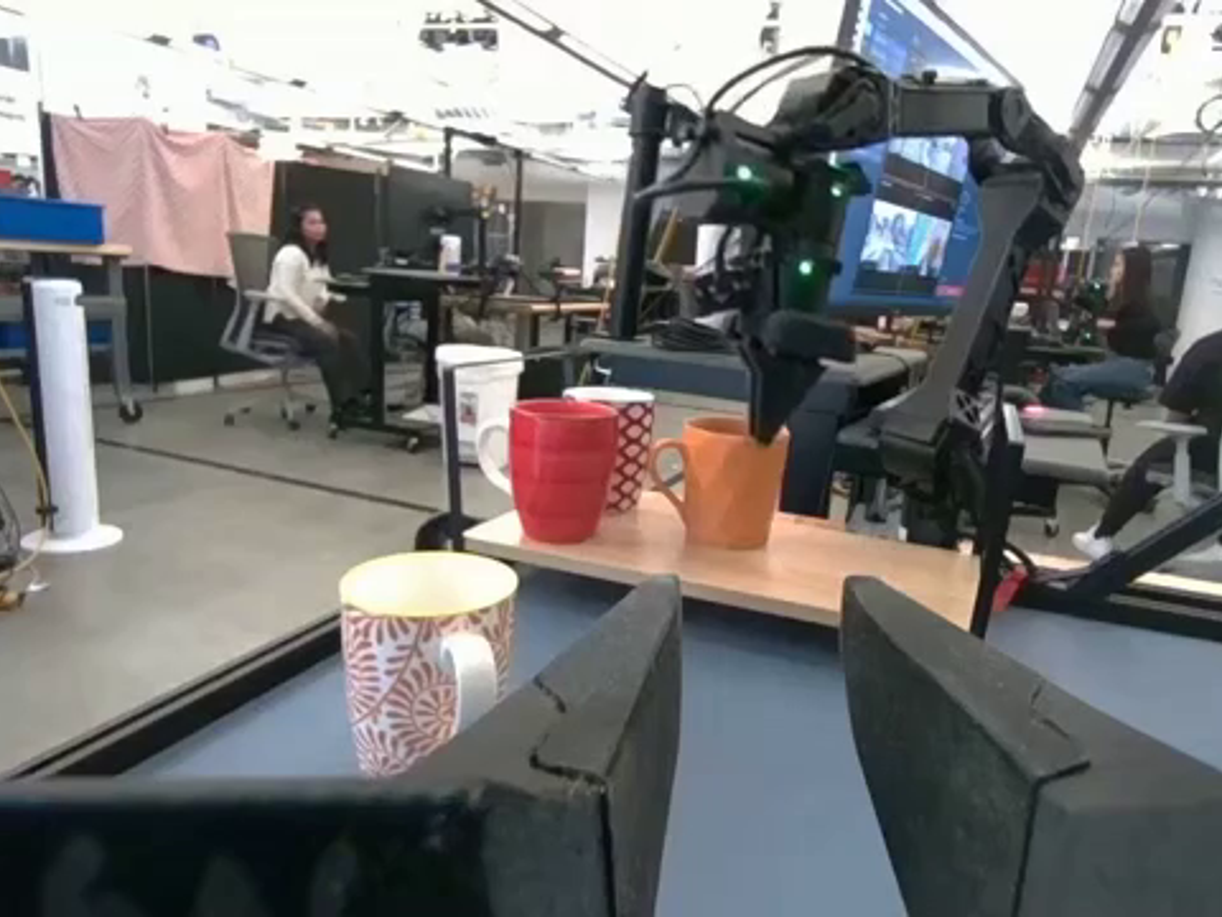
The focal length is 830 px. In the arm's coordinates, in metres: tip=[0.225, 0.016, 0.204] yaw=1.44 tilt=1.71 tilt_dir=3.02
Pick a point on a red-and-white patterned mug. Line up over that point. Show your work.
Red-and-white patterned mug: at (431, 597)
Where the gripper would land: below the image
Gap right in the image: about -0.119 m
Gap up in the image: about 0.261 m
Image right, in the arm's axes = (cos(yaw), sin(yaw)) = (cos(1.44), sin(1.44)) = (0.130, 0.991)
Image up, in the arm's axes = (-sin(yaw), cos(yaw)) = (-0.991, 0.130)
Move = gap right * image right + gap up * image up = -0.119 * (0.130, 0.991) + 0.261 * (-0.991, 0.130) = (-0.274, -0.084) m
Goal = tip + move = (0.225, 0.016) + (-0.274, -0.084) = (-0.049, -0.068) m
Distance to move = sqrt((-0.274)^2 + (-0.084)^2) = 0.287 m
Lined up to begin with (within 0.02 m)? 0.287 >= 0.02, so no
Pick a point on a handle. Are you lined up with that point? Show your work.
Handle: at (464, 648)
Where the gripper would land: below the image
Gap right in the image: about -0.097 m
Gap up in the image: about 0.239 m
Image right, in the arm's axes = (cos(yaw), sin(yaw)) = (cos(1.44), sin(1.44)) = (0.130, 0.991)
Image up, in the arm's axes = (-sin(yaw), cos(yaw)) = (-0.991, 0.130)
Move = gap right * image right + gap up * image up = -0.097 * (0.130, 0.991) + 0.239 * (-0.991, 0.130) = (-0.249, -0.065) m
Goal = tip + move = (0.225, 0.016) + (-0.249, -0.065) = (-0.024, -0.049) m
Distance to move = sqrt((-0.249)^2 + (-0.065)^2) = 0.257 m
Lined up (within 0.02 m)? 0.257 >= 0.02, so no
